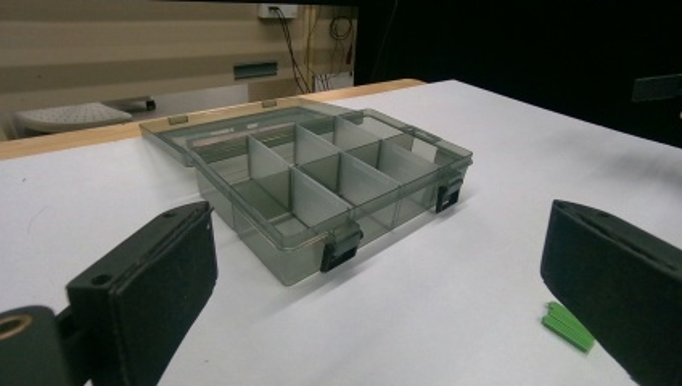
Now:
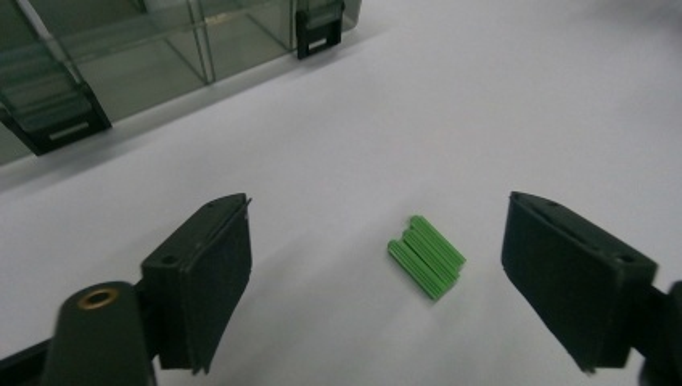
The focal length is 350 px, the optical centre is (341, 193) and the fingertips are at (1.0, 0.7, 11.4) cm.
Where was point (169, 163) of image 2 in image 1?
[390, 276]
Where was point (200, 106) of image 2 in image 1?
[391, 243]
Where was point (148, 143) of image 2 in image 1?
[373, 265]
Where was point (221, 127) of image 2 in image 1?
[408, 255]
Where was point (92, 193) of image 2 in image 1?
[358, 293]
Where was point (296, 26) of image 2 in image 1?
[438, 194]
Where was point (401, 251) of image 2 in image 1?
[553, 323]
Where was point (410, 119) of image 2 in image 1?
[518, 246]
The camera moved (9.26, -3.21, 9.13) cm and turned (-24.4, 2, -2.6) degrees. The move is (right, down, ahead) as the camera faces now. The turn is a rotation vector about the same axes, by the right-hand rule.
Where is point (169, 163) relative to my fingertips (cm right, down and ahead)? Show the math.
In image 1: (390, 276)
Lens distortion: small
With the camera's turn undone = (390, 276) rotated by (24.4, -2, 2.6) degrees = (377, 126)
Parallax in x = 377 − 169 = 208 px
Pixels from centre = 377 − 341 = 36 px
Depth = (focal length × move right − pixels from centre × move ahead) ÷ parallax = (350 × 9.26 − 36 × 9.13) ÷ 208 = (3241 − 328.68) ÷ 208 = 2912.32 ÷ 208 = 14.0 cm
Right of the camera = (x − centre x) × depth ÷ focal length = (169 − 341) × 14.0 ÷ 350 = -6.9 cm
Down from the camera = (y − centre y) × depth ÷ focal length = (163 − 193) × 14.0 ÷ 350 = -1.2 cm
From the fingertips = (right, down, depth) − fingertips = (-6.9, -1.2, 14.0) − (1.0, 0.7, 11.4) = (-7.9, -1.9, 2.6) cm
Is that point where the fingertips would close? no
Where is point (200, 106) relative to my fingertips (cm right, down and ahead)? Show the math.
In image 1: (391, 243)
Lens distortion: small
With the camera's turn undone = (391, 243) rotated by (24.4, -2, 2.6) degrees = (381, 93)
Parallax in x = 381 − 200 = 181 px
Pixels from centre = 381 − 341 = 40 px
Depth = (focal length × move right − pixels from centre × move ahead) ÷ parallax = (350 × 9.26 − 40 × 9.13) ÷ 181 = (3241 − 365.2) ÷ 181 = 2875.8 ÷ 181 = 15.9 cm
Right of the camera = (x − centre x) × depth ÷ focal length = (200 − 341) × 15.9 ÷ 350 = -6.4 cm
Down from the camera = (y − centre y) × depth ÷ focal length = (106 − 193) × 15.9 ÷ 350 = -4.0 cm
From the fingertips = (right, down, depth) − fingertips = (-6.4, -4.0, 15.9) − (1.0, 0.7, 11.4) = (-7.4, -4.7, 4.5) cm
Is that point where the fingertips would close? no
